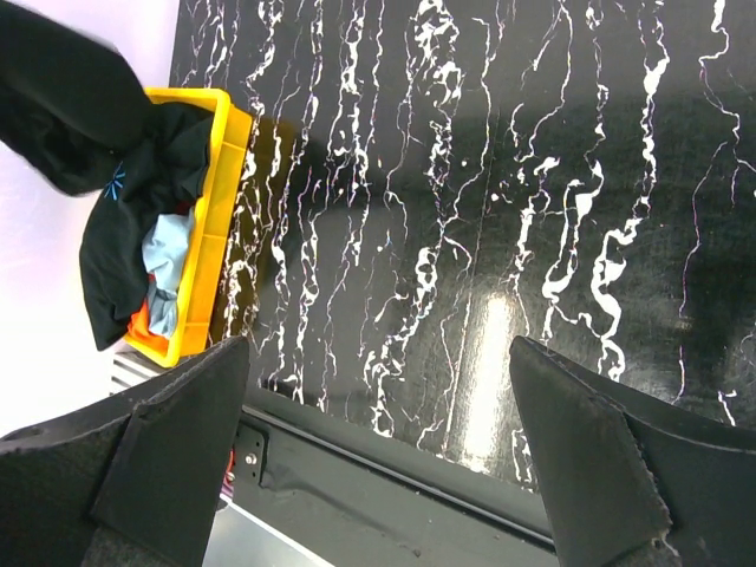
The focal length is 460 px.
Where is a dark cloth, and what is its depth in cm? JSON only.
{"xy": [158, 176], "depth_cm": 57.3}
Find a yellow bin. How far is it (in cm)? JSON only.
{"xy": [232, 124], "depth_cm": 60.8}
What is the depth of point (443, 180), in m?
0.467
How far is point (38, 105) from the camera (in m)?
0.472
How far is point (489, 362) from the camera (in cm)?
43.0
